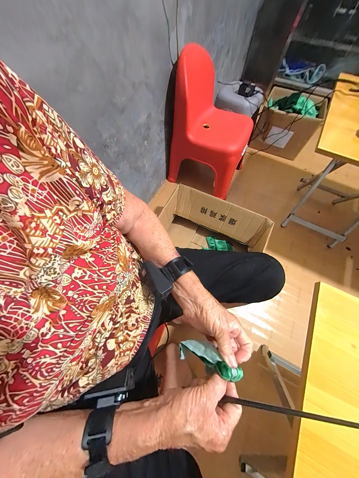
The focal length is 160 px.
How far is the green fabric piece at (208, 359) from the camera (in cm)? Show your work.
Edges: (179, 343), (243, 374)
Actual size ≈ 11.8 cm
Apparent size = √((243 - 179)² + (374 - 343)²) = 71 px
Depth = focal length × actual size / apparent size = 160 × 11.8 / 71 = 26.6 cm
